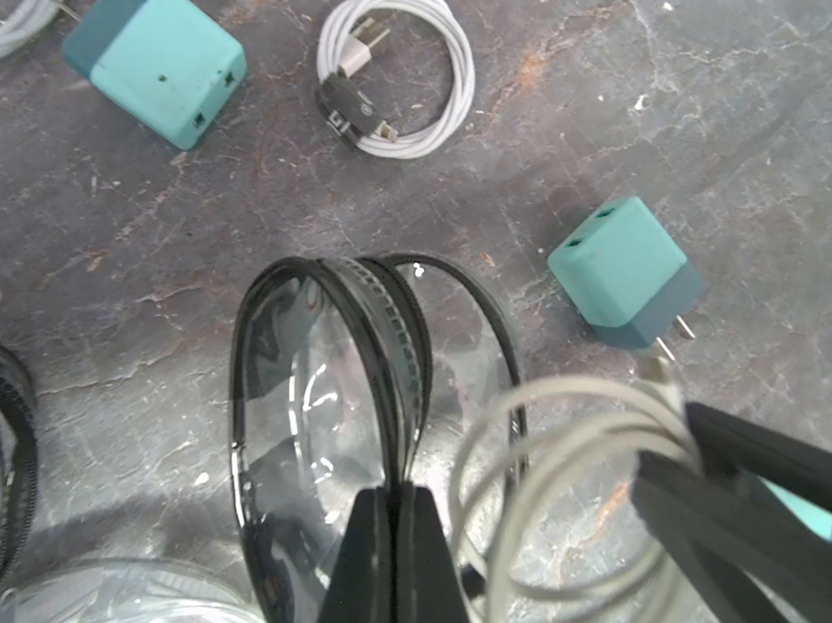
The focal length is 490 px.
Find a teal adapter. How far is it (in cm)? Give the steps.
Location: (152, 51)
Endpoints: (119, 105), (195, 6)
Apparent size = sqrt((195 - 119)^2 + (105 - 6)^2) = 125 px
Physical size: about 4.1 cm
Depth = focal length * physical size / apparent size = 490 * 4.1 / 125 = 16.1 cm
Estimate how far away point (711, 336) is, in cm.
22.6
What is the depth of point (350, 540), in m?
0.078
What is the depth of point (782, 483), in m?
0.106
